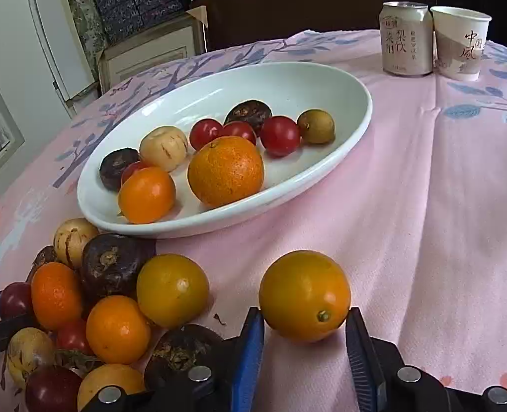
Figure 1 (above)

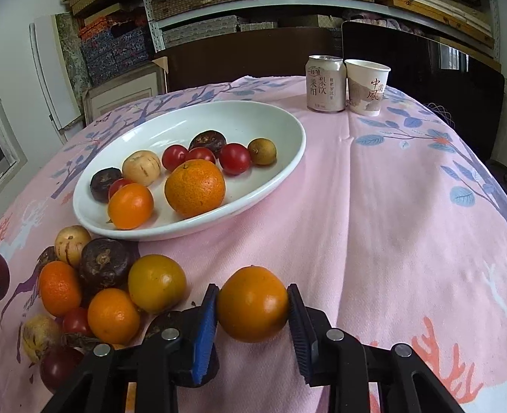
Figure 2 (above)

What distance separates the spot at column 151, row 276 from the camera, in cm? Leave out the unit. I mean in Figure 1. 14.1
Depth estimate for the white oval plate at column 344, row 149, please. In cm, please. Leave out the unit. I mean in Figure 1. 16.6
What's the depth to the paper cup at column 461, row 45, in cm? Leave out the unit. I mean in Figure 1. 24.4
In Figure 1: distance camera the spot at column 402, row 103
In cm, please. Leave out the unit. 25.8
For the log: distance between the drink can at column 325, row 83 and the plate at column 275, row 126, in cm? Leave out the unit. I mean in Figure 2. 12.8
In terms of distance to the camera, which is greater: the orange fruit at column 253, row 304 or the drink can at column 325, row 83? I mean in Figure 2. drink can
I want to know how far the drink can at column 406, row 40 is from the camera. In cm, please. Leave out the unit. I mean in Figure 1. 27.6
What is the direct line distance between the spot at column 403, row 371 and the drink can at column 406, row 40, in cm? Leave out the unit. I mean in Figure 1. 33.9
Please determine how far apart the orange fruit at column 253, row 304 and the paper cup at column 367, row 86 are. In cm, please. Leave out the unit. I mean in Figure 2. 33.6
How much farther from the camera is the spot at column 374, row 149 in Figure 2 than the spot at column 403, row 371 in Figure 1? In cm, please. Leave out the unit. 17.0
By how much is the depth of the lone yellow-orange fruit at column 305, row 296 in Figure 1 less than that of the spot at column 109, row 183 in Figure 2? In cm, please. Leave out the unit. 10.5
